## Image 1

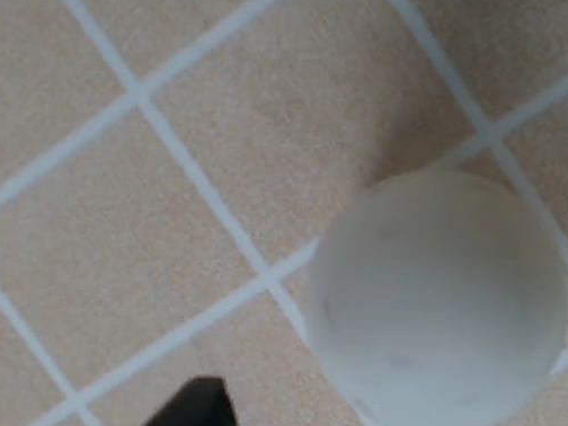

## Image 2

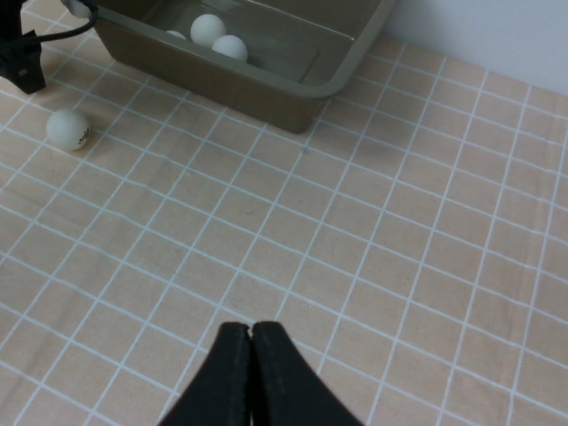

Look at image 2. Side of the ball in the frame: left.
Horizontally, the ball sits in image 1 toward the right.
